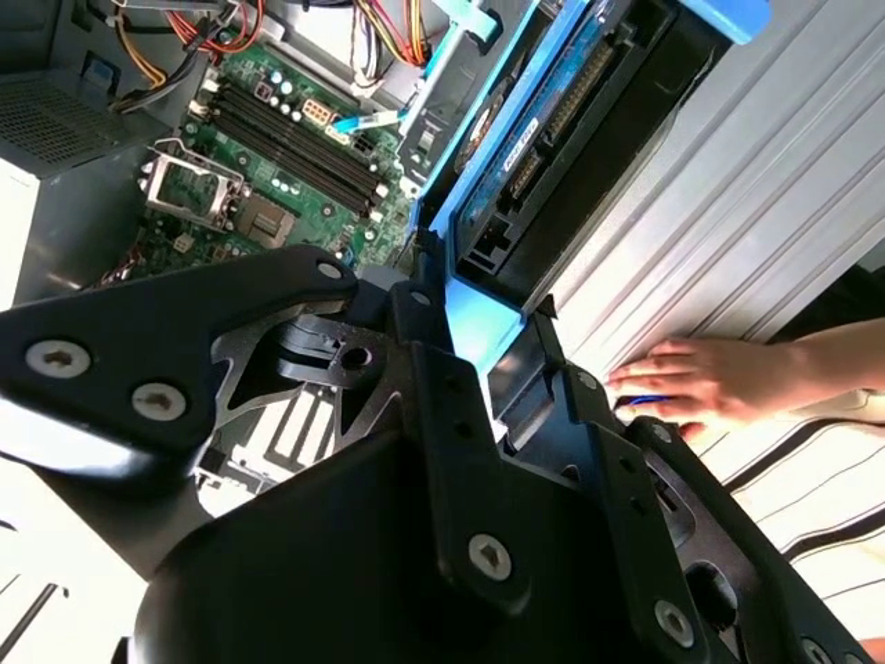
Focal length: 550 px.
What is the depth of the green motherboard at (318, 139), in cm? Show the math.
Real span ≈ 10.4 cm
Opposite edges: (278, 206), (345, 96)
Span in the image = √((345 - 278)² + (206 - 96)²) = 129 px
Distance from the camera = focal length × real span / span in the image = 550 × 10.4 / 129 = 44.3 cm
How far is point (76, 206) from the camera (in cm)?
35.5
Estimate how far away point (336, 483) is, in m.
0.071
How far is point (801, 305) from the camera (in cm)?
48.4
